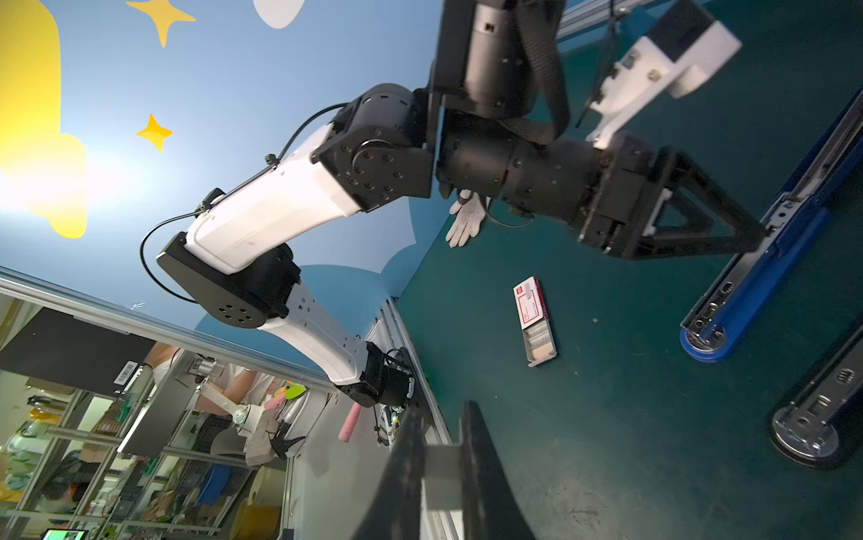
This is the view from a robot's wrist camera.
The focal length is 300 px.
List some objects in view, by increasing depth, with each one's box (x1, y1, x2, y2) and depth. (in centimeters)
small staple box: [513, 276, 557, 367], 40.7 cm
white glove: [445, 189, 486, 248], 70.7 cm

